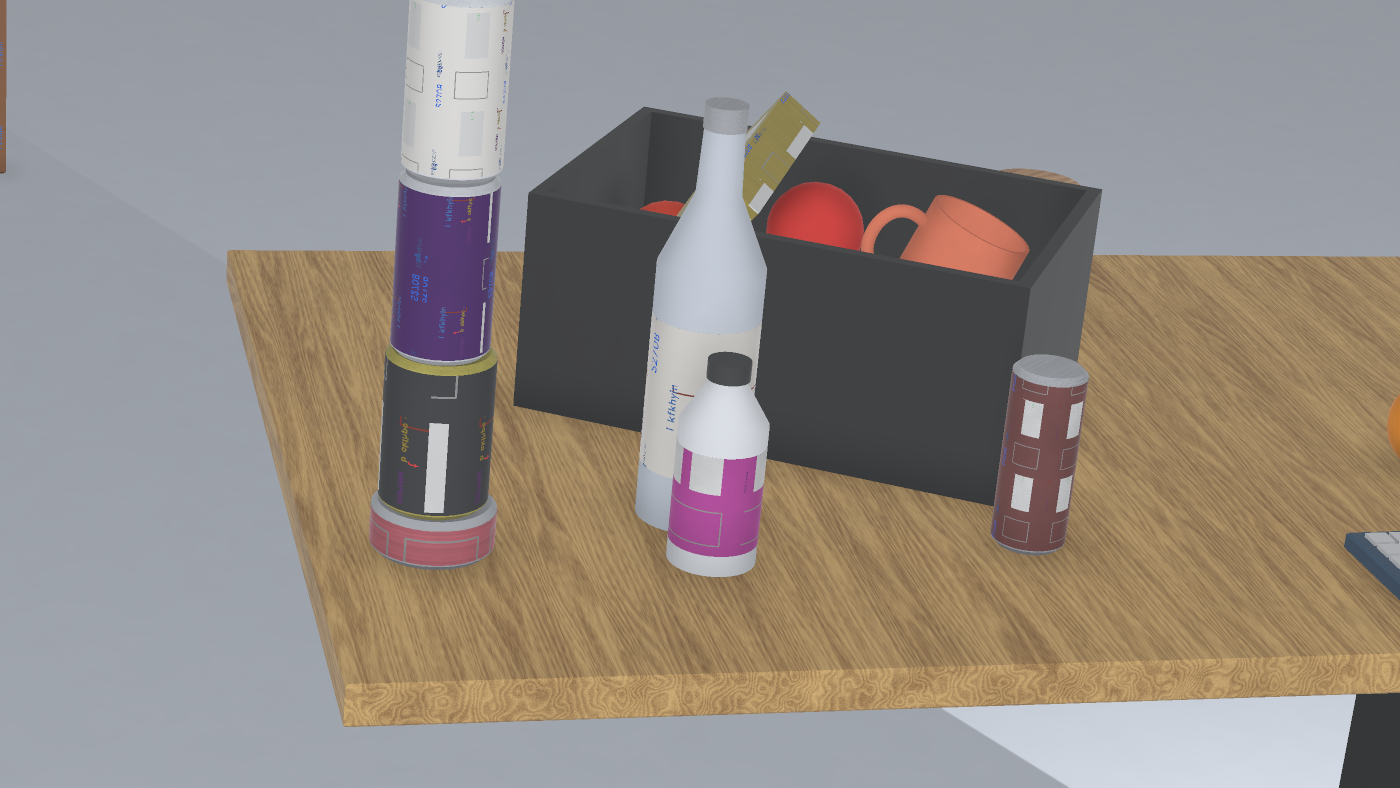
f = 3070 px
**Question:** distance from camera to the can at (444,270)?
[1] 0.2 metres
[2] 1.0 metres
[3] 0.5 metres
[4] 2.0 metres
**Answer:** [4]

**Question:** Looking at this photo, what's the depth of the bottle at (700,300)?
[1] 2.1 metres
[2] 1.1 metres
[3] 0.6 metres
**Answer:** [1]

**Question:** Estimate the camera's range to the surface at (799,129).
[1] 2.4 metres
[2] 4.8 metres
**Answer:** [1]

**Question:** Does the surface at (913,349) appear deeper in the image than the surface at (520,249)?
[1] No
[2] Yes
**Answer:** [1]

